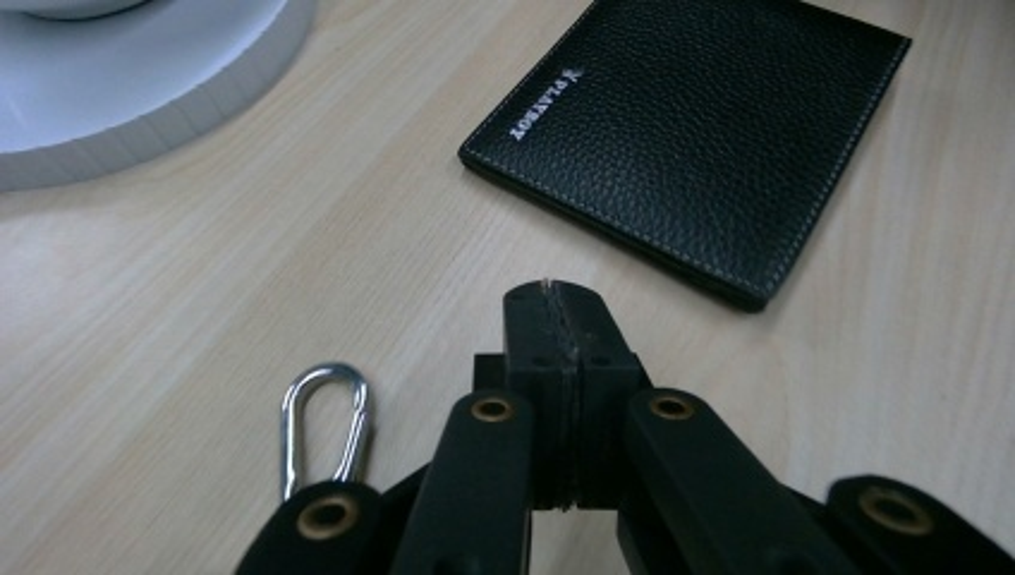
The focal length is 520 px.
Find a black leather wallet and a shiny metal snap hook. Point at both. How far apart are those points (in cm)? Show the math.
Black leather wallet: pixel (678, 125), depth: about 16.3 cm
Shiny metal snap hook: pixel (326, 374), depth: about 13.8 cm
Difference across the image: about 12.6 cm
Depth difference = 16.3 - 13.8 = 2.5 cm
Total distance = sqrt(difference across the image^2 + depth difference^2) = sqrt(12.6^2 + 2.5^2) = 12.8 cm
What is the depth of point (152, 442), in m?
0.132
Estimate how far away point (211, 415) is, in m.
0.135
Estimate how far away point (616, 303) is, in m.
0.147
